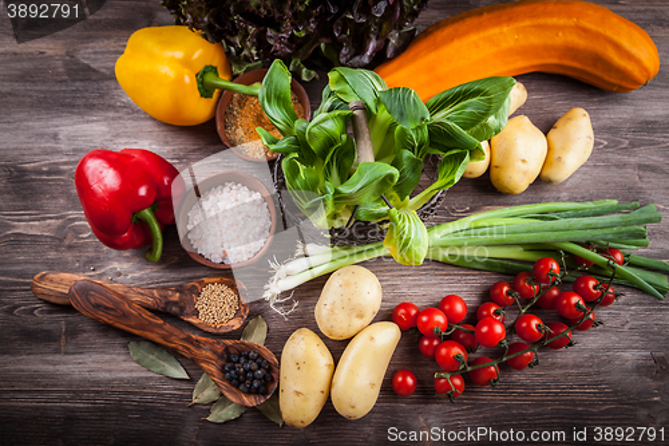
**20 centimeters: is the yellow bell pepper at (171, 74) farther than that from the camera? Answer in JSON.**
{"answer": true}

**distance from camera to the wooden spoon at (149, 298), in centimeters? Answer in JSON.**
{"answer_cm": 45.8}

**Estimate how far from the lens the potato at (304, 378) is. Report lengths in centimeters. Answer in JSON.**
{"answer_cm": 42.8}

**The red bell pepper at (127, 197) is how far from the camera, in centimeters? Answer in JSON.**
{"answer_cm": 42.2}

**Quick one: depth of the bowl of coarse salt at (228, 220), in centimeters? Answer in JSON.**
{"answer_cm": 44.8}

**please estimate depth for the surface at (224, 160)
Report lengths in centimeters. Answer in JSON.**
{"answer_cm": 48.6}

